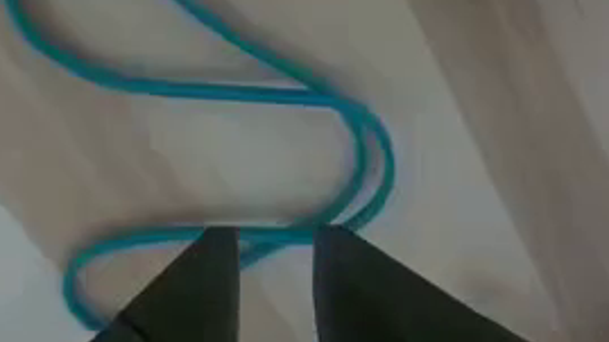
<question>Of the two, the spot at column 35, row 198 and the spot at column 453, row 340, which one is farther back?</question>
<answer>the spot at column 35, row 198</answer>
<question>Find the distance between the spot at column 542, row 7 and the camera.</question>
<answer>13.6 centimetres</answer>
<question>I want to know how far the spot at column 232, row 173 is from the camera.</question>
<answer>15.2 centimetres</answer>
<question>Which is further into the scene, the spot at column 533, row 211 or the spot at column 232, row 48?</question>
<answer>the spot at column 533, row 211</answer>
<question>Distance of the spot at column 501, row 118 from the lens?</question>
<answer>14.8 centimetres</answer>
<question>Could you tell me how far apart the spot at column 232, row 48 and the spot at column 533, row 211 really are?</question>
<answer>7.2 centimetres</answer>
